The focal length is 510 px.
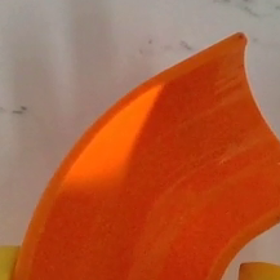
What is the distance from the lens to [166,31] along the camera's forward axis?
0.379ft

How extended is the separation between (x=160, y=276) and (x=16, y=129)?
0.045 m

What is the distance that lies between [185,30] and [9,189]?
53 millimetres

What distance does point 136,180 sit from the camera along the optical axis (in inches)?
3.67

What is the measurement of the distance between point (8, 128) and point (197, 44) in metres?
0.047

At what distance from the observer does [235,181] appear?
0.317 feet

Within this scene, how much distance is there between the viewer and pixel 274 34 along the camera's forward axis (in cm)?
11.9

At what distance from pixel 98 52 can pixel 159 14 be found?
0.016 meters

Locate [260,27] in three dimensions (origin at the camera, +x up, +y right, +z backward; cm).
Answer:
(2.6, 2.8, -11.8)

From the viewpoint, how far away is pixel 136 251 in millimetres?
94

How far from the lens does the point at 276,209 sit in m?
0.097

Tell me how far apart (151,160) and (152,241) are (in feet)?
0.049

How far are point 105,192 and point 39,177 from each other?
26 millimetres

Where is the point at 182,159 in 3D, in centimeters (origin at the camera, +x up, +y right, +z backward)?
(-0.4, 0.8, -9.5)

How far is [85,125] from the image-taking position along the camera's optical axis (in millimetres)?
113

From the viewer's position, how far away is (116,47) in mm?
114

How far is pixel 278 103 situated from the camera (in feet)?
0.391

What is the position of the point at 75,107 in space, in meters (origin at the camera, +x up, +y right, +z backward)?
(0.007, -0.014, -0.113)
